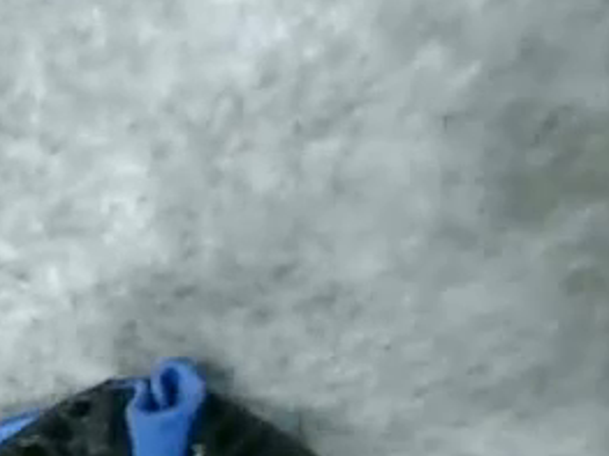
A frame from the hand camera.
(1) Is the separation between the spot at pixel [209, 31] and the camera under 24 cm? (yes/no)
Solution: yes
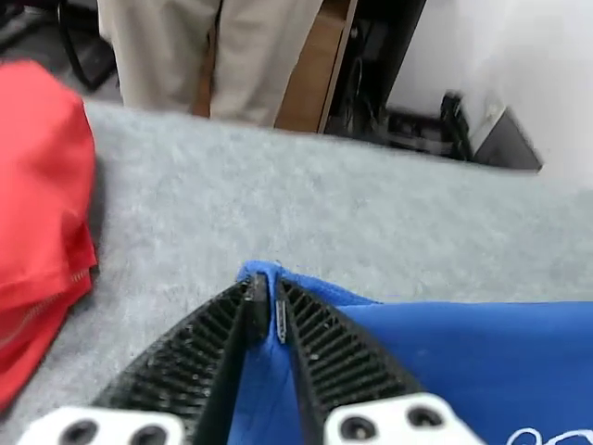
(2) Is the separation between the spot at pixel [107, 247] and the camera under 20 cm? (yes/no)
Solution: no
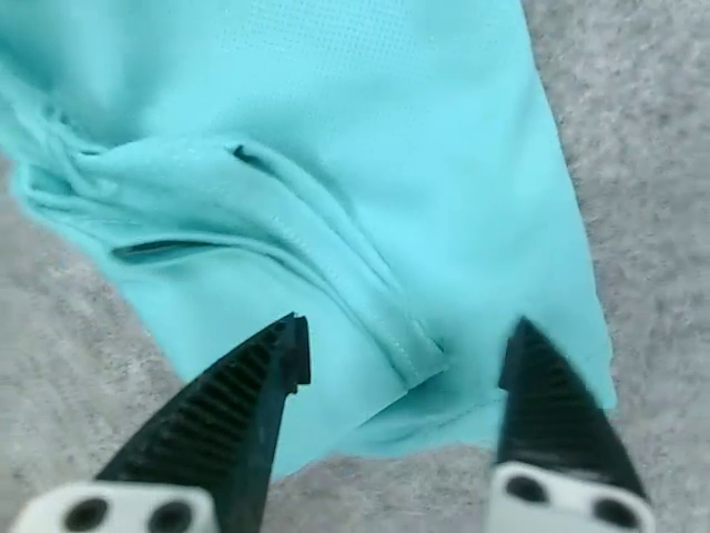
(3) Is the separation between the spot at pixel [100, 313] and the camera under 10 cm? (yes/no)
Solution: no
